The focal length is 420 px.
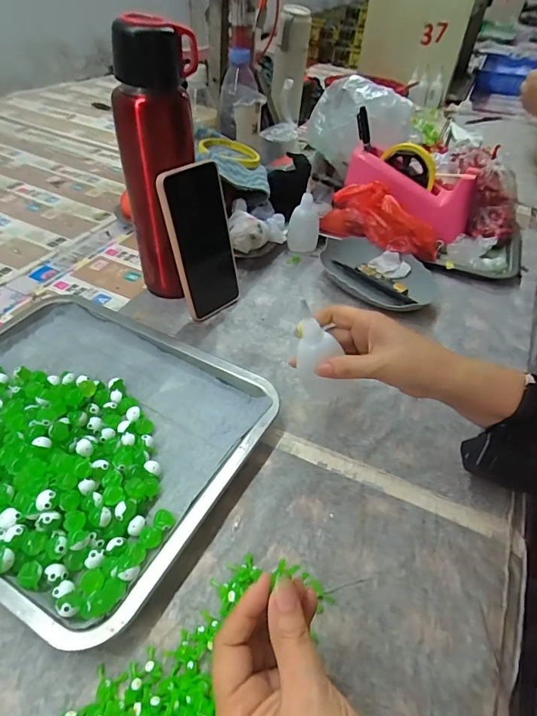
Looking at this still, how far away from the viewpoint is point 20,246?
59.9 cm

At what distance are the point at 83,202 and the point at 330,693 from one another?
0.747 meters

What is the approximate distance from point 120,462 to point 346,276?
376 mm

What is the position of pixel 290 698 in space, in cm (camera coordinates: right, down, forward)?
(1.0, 15.7, 18.6)

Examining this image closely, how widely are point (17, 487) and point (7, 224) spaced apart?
0.480 meters

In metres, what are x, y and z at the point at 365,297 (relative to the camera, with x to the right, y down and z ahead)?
(0.123, -0.076, 0.539)

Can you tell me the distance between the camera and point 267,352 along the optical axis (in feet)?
1.571

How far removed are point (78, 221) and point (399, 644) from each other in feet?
2.237

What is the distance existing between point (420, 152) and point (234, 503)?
564 mm

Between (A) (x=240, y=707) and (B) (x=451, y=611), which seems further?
(B) (x=451, y=611)

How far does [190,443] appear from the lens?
38.1 cm

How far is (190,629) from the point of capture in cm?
27.6

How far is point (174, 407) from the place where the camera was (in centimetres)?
41.0

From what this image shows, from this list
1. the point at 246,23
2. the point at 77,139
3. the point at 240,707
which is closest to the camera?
the point at 240,707

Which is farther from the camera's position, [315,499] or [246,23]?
[246,23]

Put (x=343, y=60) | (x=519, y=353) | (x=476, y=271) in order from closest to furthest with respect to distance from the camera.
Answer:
(x=519, y=353), (x=476, y=271), (x=343, y=60)

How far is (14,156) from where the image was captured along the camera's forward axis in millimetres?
819

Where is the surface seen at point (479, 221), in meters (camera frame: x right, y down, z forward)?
(0.321, -0.206, 0.655)

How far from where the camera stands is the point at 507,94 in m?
1.342

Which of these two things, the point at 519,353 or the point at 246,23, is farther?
the point at 246,23

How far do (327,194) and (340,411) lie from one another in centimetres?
40.9

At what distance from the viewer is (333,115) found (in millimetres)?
665

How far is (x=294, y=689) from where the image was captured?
188mm
